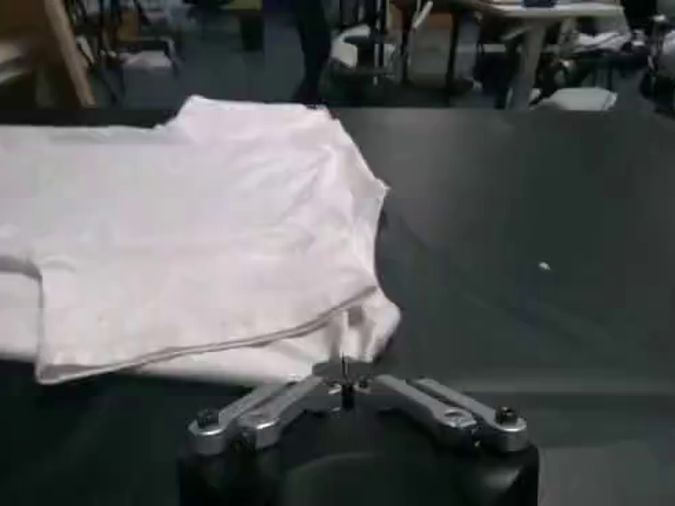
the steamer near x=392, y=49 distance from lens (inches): not in frame
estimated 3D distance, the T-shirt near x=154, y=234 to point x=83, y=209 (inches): 3.3
